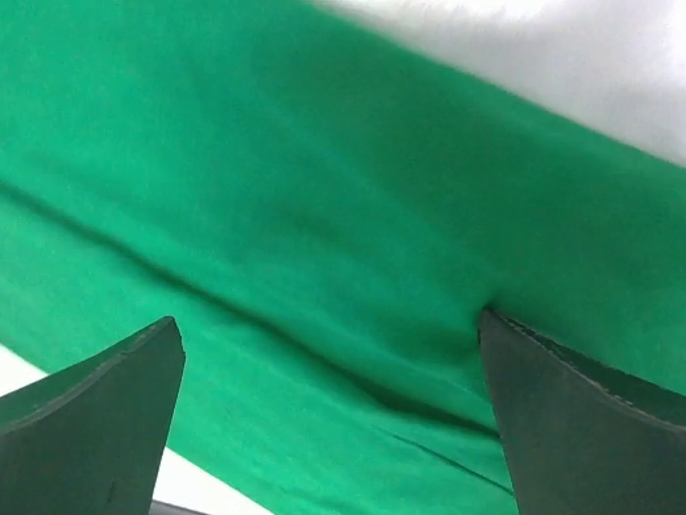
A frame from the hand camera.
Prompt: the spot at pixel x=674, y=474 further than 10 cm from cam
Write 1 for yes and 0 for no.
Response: 0

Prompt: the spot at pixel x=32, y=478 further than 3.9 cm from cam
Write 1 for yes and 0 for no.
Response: 1

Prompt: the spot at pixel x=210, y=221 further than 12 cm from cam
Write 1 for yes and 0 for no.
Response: 1

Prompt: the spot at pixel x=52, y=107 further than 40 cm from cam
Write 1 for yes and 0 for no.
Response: 0

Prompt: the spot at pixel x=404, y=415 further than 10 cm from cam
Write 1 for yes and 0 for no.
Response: 1

